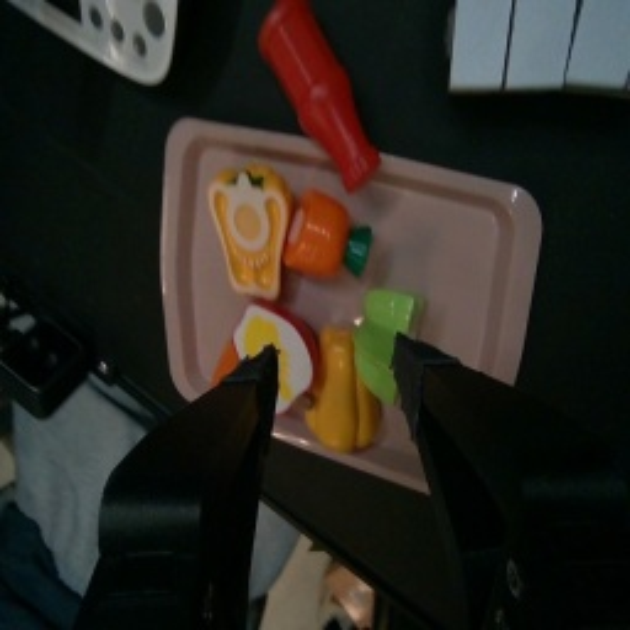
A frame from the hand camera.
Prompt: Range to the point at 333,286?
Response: 26.8 centimeters

